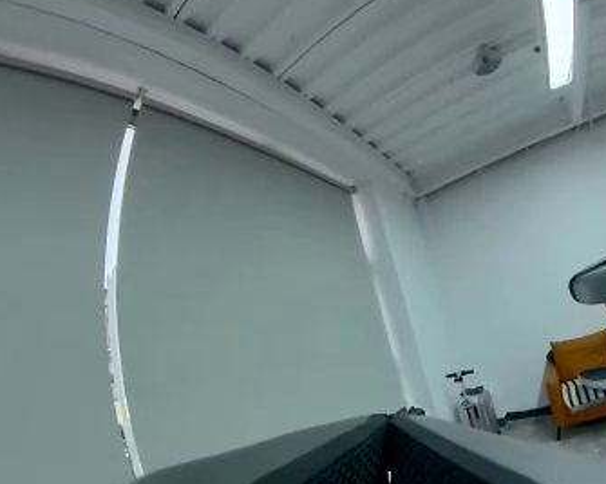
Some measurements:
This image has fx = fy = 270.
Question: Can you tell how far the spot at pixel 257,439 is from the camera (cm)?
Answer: about 104.7cm

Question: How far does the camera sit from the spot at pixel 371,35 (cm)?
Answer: about 154.6cm

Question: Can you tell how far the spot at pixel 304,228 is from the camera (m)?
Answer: about 1.905m

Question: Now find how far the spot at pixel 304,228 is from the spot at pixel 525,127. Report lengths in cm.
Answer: about 255.0cm

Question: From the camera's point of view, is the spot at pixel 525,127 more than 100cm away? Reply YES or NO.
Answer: YES

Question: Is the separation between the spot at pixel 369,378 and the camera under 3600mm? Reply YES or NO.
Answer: YES

